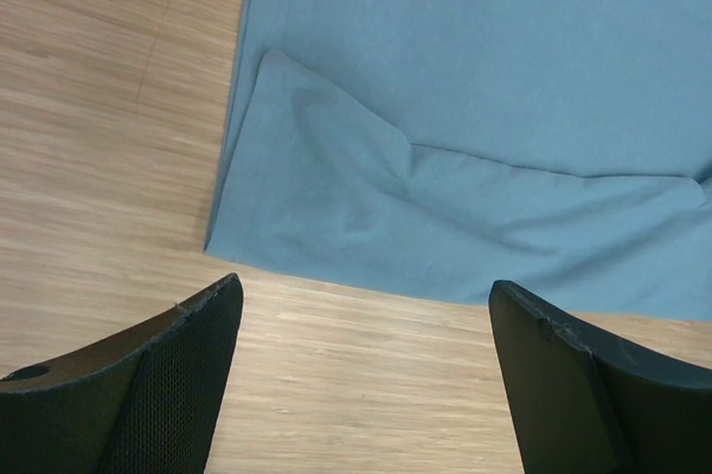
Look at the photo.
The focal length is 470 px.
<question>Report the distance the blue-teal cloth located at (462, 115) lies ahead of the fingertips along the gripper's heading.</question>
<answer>Roughly 190 millimeters.</answer>
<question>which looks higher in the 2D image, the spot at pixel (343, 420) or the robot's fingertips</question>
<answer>The robot's fingertips.</answer>
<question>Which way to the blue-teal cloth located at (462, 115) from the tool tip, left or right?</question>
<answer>Right.</answer>
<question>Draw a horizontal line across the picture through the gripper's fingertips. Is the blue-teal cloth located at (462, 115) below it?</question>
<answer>No.</answer>
